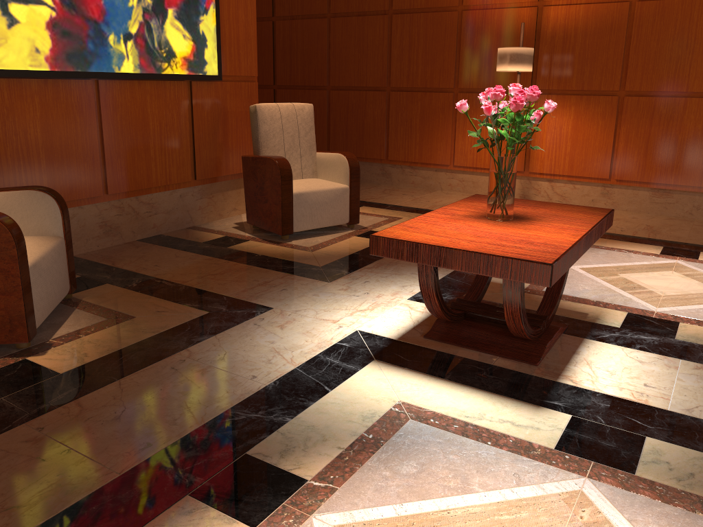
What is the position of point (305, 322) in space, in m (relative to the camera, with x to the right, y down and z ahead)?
(-0.22, 0.40, 2.94)

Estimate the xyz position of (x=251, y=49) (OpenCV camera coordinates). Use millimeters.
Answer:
(-834, -1582, 5077)

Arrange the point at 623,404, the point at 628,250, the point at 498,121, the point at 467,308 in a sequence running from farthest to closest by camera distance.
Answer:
the point at 628,250 → the point at 467,308 → the point at 498,121 → the point at 623,404

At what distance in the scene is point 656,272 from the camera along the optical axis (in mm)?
3815

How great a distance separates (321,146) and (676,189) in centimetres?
384

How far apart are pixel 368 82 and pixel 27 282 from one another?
4953 millimetres

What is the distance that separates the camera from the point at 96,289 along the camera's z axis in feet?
11.0

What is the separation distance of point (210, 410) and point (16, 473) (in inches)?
23.9

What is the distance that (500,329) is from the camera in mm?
2768

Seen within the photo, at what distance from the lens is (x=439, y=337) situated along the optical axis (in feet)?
9.02

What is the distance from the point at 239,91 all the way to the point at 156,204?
3.95 feet

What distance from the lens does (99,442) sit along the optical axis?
6.36 feet

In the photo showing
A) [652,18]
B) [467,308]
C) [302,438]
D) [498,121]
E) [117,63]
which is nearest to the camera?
[302,438]

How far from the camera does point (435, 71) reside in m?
6.38

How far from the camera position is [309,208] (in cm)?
450

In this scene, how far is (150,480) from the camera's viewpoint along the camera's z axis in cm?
175

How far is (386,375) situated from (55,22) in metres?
2.85

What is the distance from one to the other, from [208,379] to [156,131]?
2556 millimetres

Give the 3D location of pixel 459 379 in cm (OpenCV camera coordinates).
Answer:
(42, 55, 239)

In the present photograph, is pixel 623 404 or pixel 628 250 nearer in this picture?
pixel 623 404

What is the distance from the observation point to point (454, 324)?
282 cm

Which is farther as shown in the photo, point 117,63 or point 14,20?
point 117,63

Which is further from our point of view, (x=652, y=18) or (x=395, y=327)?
(x=652, y=18)
